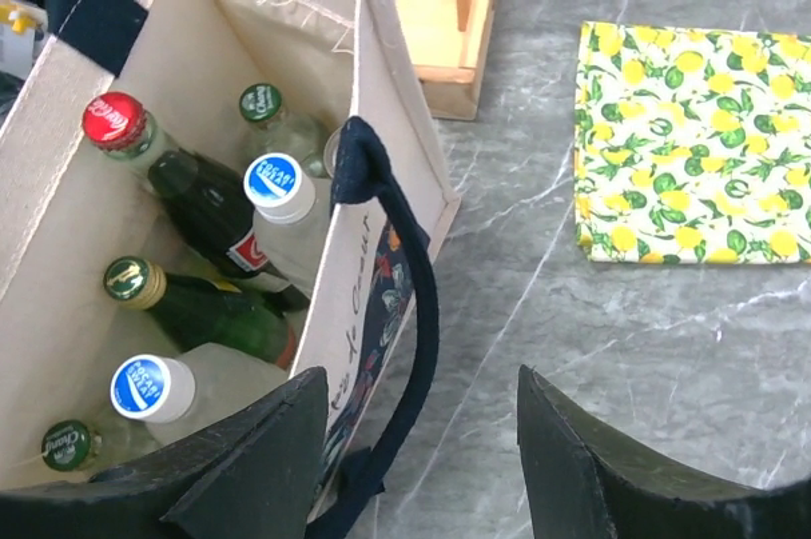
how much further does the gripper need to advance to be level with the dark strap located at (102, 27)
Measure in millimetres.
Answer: 181 mm
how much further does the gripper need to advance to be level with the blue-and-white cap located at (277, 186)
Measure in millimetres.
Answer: 134 mm
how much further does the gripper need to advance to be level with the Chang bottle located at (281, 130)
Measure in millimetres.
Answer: 224 mm
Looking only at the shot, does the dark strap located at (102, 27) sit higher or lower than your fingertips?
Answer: higher
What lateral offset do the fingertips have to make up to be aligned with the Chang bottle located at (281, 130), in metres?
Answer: left: 0.097 m
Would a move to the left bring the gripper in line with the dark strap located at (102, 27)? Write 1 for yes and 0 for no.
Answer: 1
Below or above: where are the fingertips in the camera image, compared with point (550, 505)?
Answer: above
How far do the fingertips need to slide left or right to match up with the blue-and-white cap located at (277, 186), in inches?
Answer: left: 3.0 in
